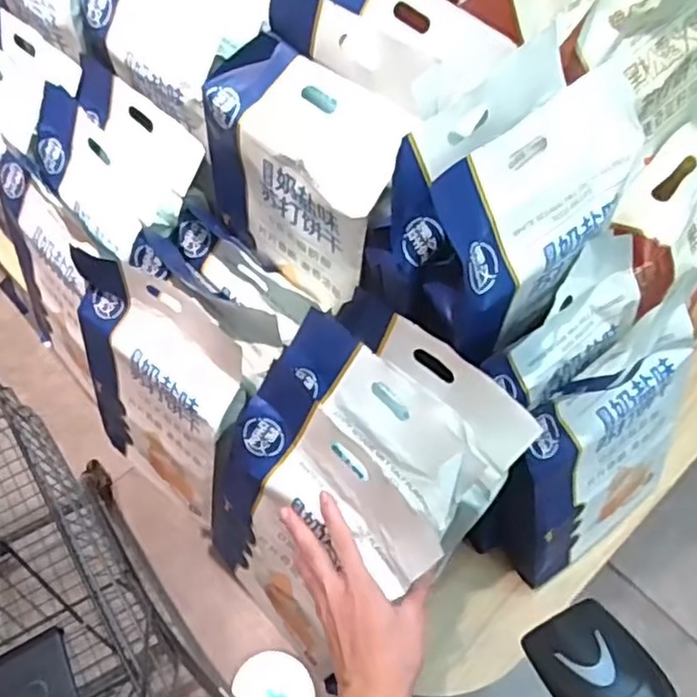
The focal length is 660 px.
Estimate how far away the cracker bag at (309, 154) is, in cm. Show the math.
Opposite edges: (202, 87), (385, 189)
True span ~ 20.2 cm
Apparent span = sqrt((385 - 202)**2 + (189 - 87)**2) = 210 px
Depth = focal length * true span / apparent span = 660 * 20.2 / 210 = 63.5 cm
